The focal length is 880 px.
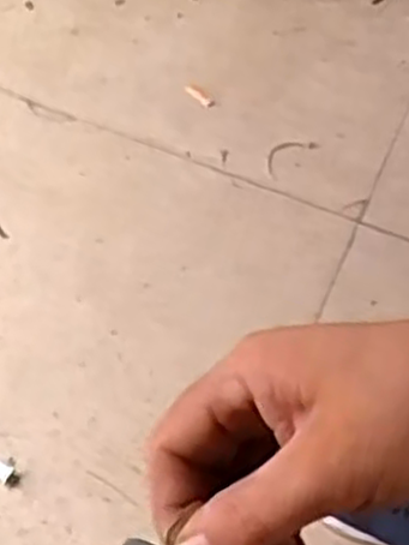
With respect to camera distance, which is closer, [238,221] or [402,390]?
[402,390]

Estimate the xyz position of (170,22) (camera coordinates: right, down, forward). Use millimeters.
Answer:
(-42, -313, 1088)

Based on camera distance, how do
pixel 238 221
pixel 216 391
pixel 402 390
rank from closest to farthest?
1. pixel 402 390
2. pixel 216 391
3. pixel 238 221

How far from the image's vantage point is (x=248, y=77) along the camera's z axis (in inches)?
40.69

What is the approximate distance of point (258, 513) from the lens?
10.31 inches

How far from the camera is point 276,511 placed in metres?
0.259

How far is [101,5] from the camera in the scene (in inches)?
43.79

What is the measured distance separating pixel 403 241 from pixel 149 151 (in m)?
0.289

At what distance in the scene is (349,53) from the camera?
1.083 meters

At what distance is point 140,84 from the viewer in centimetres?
102.2

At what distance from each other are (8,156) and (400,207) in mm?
423

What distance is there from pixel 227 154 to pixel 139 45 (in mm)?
205

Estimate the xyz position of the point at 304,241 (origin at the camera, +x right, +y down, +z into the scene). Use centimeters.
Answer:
(10.2, -3.2, 89.9)

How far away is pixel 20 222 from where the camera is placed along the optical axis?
891mm

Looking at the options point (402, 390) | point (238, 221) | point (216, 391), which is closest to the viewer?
point (402, 390)

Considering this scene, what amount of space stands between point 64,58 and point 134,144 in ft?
0.538

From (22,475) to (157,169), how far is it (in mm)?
358

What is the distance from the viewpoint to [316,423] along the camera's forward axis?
0.854ft

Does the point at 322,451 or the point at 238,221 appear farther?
the point at 238,221

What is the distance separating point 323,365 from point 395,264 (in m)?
0.655

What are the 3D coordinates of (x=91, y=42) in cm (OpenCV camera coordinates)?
(-13.6, -27.7, 105.2)

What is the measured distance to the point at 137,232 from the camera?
89.8 centimetres

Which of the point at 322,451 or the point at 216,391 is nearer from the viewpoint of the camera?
the point at 322,451
